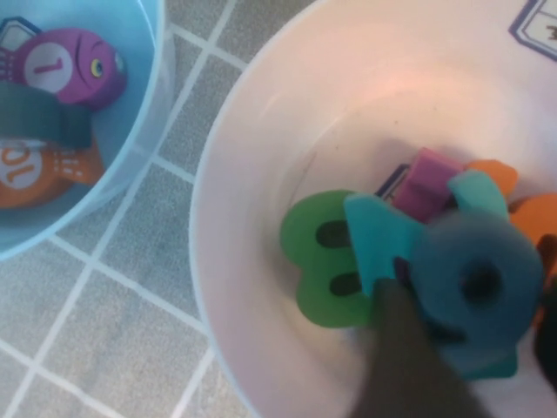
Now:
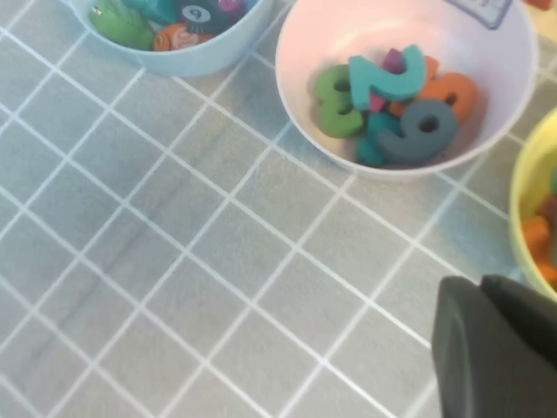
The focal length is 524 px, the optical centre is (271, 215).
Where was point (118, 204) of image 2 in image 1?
out of view
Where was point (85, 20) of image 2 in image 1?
out of view
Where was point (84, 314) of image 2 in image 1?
out of view
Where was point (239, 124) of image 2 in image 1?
[154, 301]
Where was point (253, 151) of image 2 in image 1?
[187, 353]
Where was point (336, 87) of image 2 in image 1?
[321, 238]
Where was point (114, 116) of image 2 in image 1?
out of view
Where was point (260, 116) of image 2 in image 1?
[189, 283]
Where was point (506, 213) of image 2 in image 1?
out of view
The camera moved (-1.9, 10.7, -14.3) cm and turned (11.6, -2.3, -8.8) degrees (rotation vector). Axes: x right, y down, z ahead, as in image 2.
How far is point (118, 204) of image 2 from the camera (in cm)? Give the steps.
Same point in image 1: out of view, so can't triangulate
Estimated depth ≈ 30.2 cm
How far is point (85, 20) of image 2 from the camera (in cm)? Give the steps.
Same point in image 1: out of view, so can't triangulate
Estimated depth ≈ 27.9 cm
